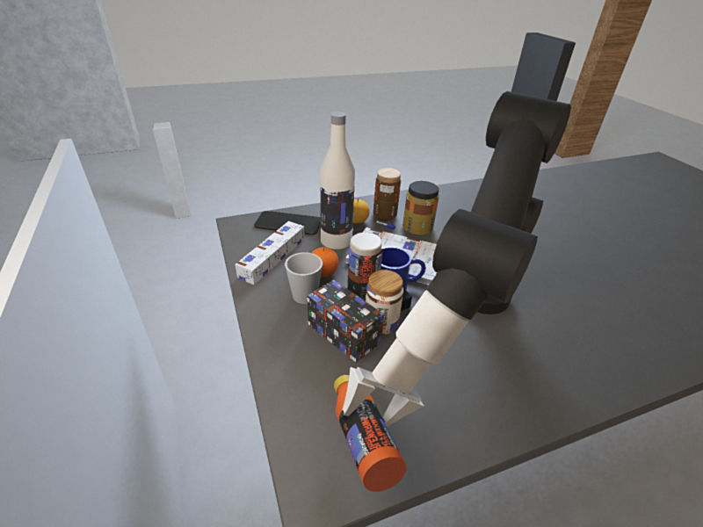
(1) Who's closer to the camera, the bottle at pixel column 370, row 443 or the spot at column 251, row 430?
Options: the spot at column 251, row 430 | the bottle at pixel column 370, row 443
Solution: the bottle at pixel column 370, row 443
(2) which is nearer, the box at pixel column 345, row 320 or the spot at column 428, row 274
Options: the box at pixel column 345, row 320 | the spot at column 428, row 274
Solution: the box at pixel column 345, row 320
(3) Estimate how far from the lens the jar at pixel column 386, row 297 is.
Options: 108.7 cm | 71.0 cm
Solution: 71.0 cm
